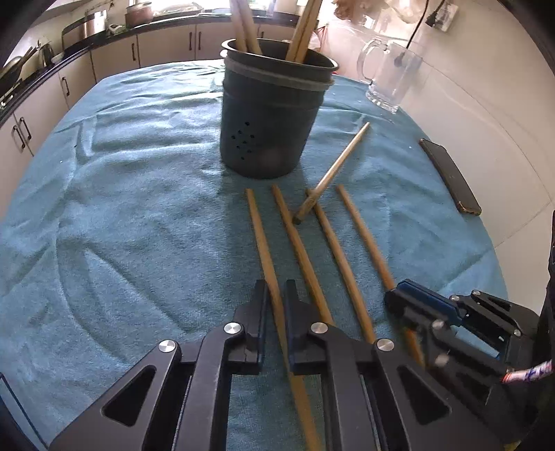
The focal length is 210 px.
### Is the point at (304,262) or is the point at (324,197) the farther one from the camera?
The point at (324,197)

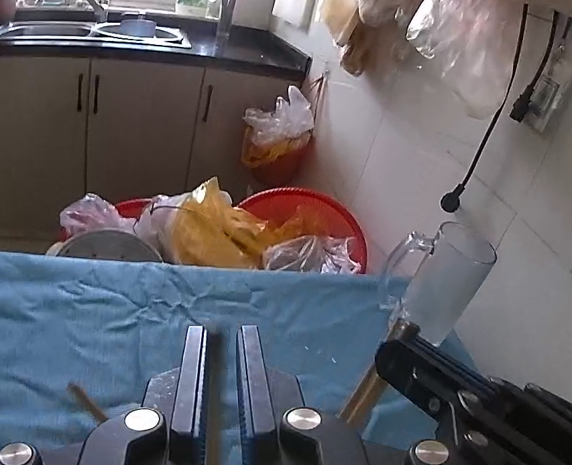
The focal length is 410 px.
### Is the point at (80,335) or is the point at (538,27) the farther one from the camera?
The point at (538,27)

